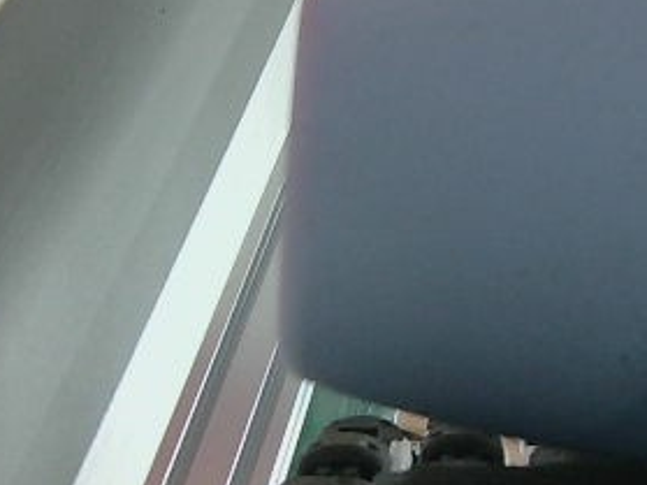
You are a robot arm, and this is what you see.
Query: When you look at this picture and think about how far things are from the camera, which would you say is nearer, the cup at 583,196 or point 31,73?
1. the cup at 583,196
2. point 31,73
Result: 1
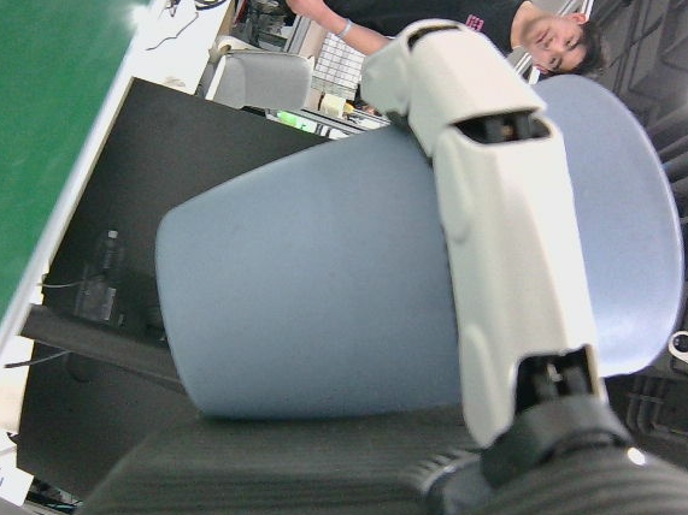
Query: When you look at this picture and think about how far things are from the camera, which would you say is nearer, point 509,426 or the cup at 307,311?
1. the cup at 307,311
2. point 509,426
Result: 2
